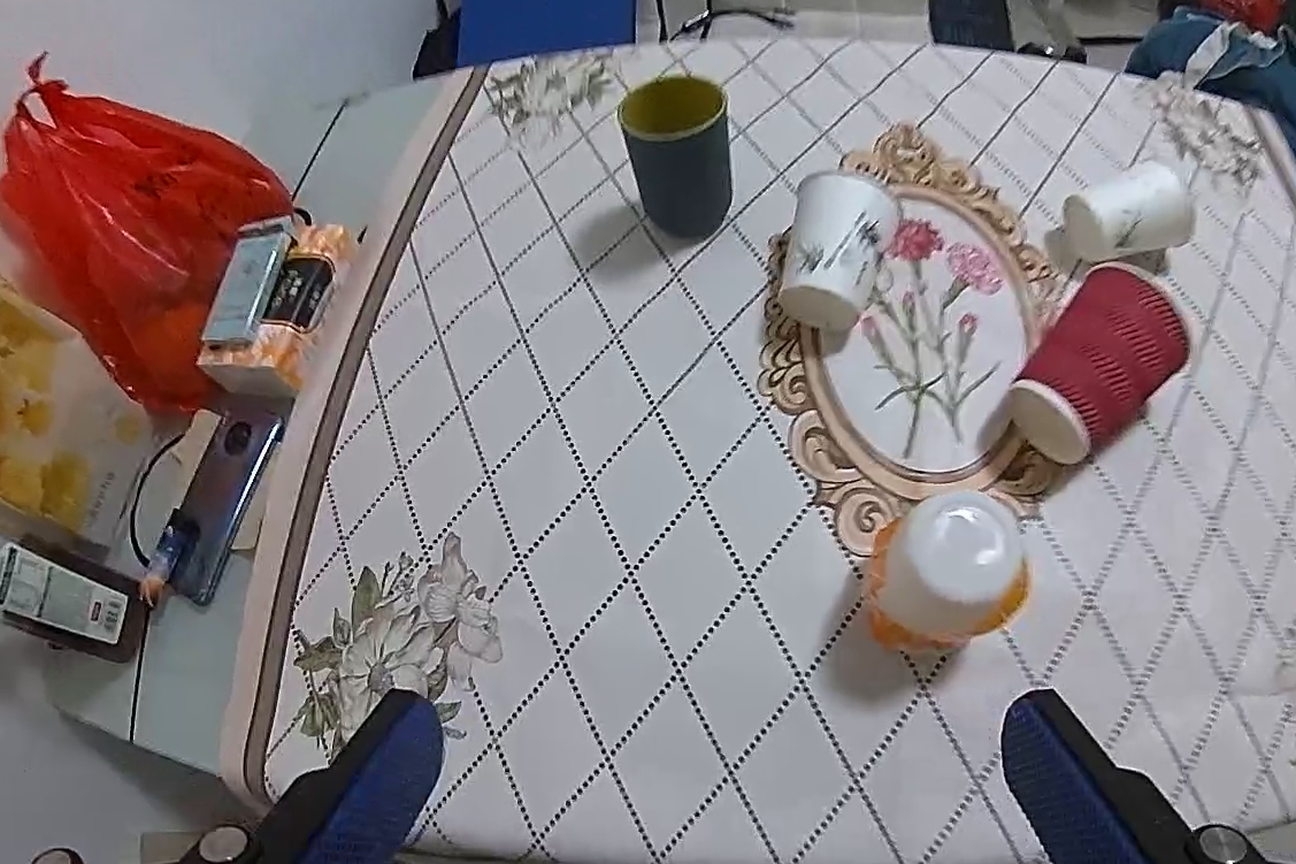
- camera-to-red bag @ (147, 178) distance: 0.373 m.
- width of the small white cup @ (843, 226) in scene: 0.056 m.
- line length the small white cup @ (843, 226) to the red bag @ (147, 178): 0.527 m.
